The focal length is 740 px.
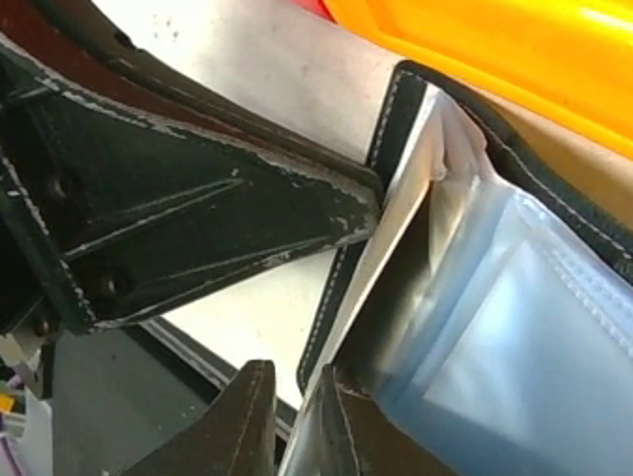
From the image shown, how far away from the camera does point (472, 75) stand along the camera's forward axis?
12.9 cm

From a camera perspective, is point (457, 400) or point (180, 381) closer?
point (457, 400)

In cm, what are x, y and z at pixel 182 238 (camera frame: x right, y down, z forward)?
(-3.5, 0.0, 19.3)

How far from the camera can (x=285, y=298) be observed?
23.5cm

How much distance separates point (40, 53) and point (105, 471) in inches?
10.25

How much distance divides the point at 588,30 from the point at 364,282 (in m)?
0.105

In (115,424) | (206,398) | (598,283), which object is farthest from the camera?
(115,424)

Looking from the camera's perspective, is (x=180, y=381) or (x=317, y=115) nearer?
(x=317, y=115)

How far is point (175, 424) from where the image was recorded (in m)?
0.310

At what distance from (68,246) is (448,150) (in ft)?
0.316

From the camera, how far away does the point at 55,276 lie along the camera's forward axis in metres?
0.186

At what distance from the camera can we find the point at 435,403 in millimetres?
193

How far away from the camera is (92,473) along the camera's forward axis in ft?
1.259

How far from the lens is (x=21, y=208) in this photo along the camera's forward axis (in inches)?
7.00

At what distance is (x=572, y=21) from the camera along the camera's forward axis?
0.101 metres

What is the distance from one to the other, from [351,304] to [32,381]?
30.2cm

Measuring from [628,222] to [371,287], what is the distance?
0.068 meters

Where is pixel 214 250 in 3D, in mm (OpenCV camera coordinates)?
(-27, 3, 194)

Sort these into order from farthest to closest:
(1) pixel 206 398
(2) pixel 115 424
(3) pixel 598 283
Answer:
(2) pixel 115 424
(1) pixel 206 398
(3) pixel 598 283

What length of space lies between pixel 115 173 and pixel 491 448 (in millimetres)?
116

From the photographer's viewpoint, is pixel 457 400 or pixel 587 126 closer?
pixel 587 126

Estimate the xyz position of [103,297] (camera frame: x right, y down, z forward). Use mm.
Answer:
(-56, 16, 193)

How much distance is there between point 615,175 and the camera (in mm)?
145
